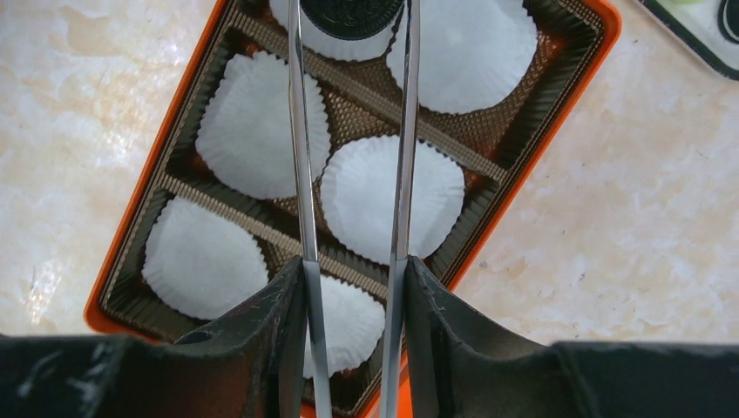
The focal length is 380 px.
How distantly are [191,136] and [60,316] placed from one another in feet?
0.645

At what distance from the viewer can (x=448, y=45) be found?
9.95 inches

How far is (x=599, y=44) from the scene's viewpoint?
0.216 metres

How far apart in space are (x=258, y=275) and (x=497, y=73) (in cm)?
22.3

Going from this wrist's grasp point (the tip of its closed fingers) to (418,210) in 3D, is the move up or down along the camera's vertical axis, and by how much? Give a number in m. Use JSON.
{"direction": "up", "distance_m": 0.021}

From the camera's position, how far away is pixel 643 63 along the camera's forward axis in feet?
0.876

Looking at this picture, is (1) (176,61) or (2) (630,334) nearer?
(1) (176,61)

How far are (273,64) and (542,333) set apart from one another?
0.299m

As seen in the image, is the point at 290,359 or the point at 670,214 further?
the point at 670,214

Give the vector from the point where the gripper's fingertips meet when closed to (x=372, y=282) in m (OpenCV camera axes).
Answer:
(0.006, 0.027, 0.103)

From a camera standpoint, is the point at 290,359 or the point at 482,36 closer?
the point at 290,359

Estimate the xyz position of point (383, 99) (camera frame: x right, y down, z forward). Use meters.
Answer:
(0.008, -0.066, 0.223)

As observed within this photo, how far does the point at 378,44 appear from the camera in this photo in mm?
244

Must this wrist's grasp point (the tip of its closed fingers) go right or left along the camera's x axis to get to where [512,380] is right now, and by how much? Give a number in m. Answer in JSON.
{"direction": "right", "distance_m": 0.021}

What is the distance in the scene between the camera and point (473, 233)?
246 mm

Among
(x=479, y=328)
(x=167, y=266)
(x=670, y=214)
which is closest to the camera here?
(x=479, y=328)

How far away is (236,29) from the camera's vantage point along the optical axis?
0.210m

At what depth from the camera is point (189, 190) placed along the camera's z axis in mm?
228

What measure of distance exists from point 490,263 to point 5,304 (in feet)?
1.253

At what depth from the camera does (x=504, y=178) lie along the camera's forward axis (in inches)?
9.30

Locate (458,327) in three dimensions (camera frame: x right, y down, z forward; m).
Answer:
(0.019, 0.025, 0.080)

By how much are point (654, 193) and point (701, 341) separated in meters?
0.153

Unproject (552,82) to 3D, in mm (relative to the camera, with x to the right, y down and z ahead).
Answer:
(118, -83, 242)

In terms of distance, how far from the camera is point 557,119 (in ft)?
0.730

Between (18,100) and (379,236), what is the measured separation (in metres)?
0.265

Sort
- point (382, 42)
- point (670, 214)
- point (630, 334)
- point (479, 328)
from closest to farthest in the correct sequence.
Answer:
point (479, 328) → point (382, 42) → point (670, 214) → point (630, 334)

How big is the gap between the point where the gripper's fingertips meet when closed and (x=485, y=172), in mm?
124
